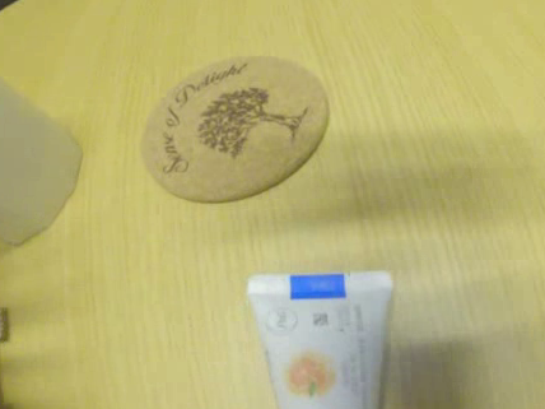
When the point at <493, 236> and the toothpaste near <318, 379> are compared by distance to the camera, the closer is the toothpaste near <318, 379>.
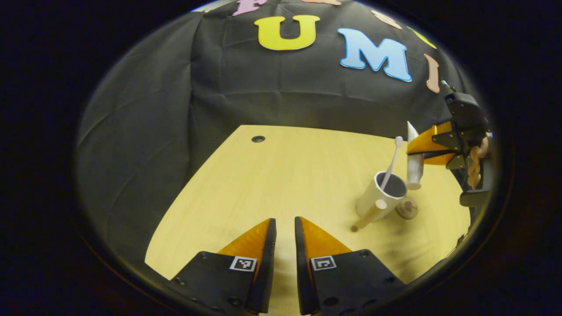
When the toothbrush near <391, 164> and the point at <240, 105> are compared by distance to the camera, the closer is the toothbrush near <391, 164>.
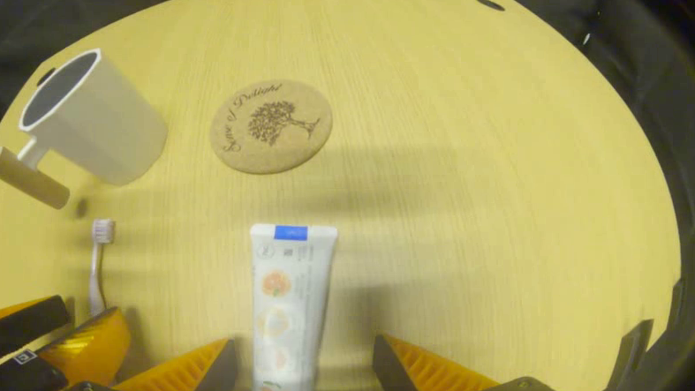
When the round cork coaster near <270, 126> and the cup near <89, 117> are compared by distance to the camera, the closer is the cup.
